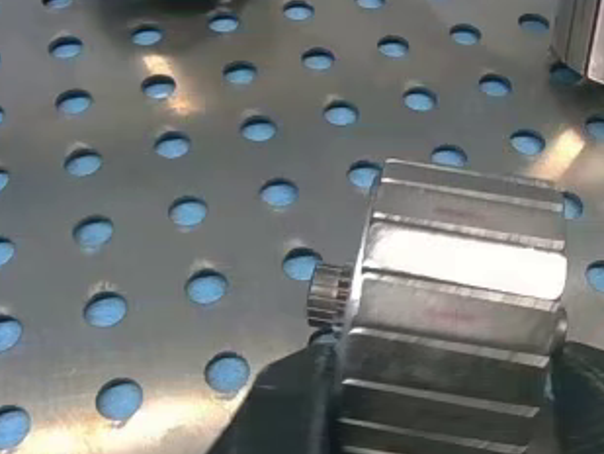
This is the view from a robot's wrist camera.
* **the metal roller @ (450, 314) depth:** 9.2 centimetres
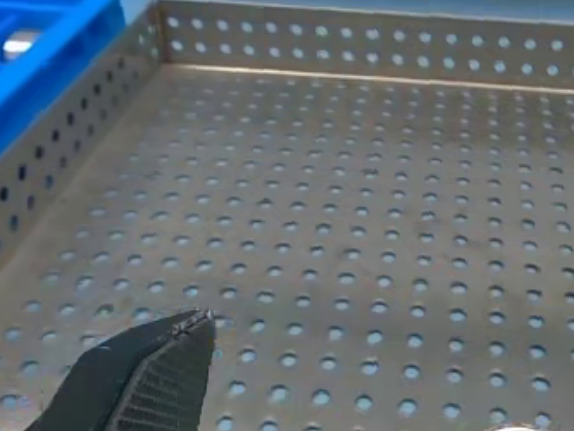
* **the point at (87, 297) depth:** 30.1 centimetres
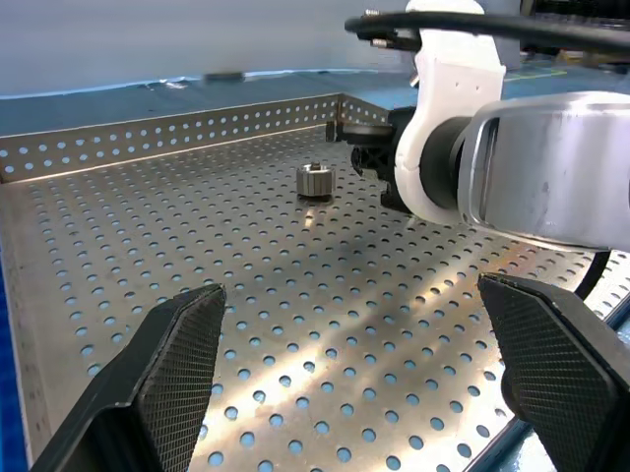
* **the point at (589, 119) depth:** 12.1 centimetres
